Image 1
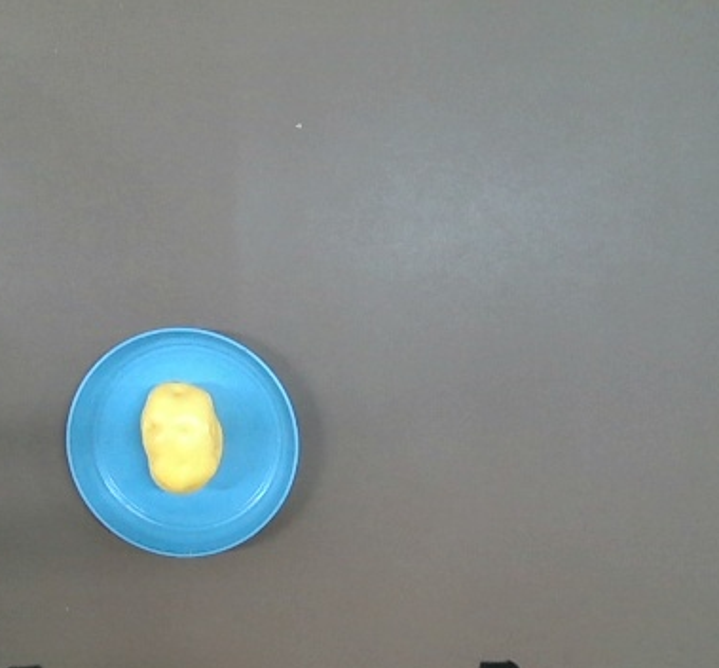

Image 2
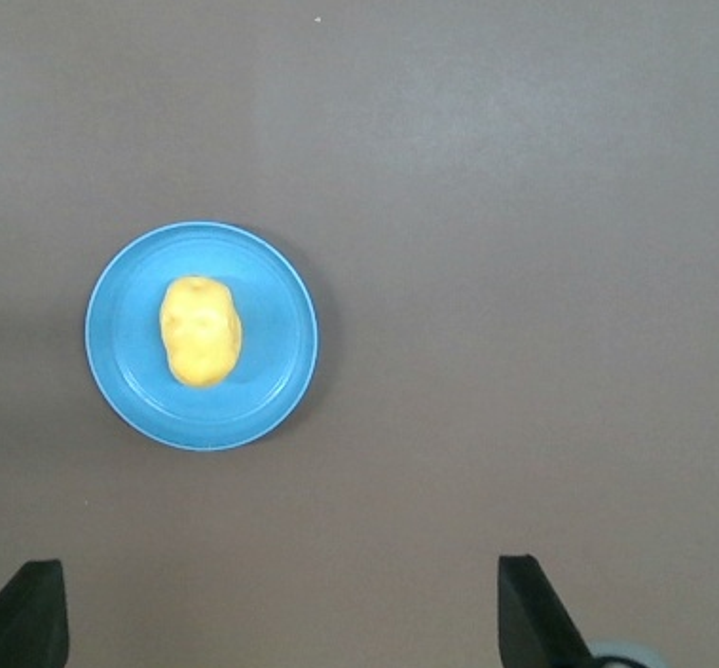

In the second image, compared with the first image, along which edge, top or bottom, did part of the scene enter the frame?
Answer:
bottom
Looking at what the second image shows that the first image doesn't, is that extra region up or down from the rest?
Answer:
down
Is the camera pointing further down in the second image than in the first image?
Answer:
yes
